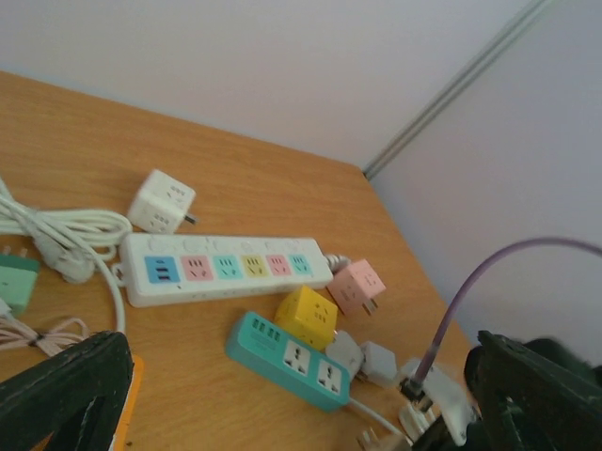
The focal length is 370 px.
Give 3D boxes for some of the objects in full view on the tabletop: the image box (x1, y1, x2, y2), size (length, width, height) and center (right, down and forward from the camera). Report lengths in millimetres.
white power strip: [113, 233, 333, 307]; [296, 83, 31]; [-82, 58, 483] mm
teal power strip: [226, 312, 350, 412]; [161, 49, 31]; [-16, 166, 437] mm

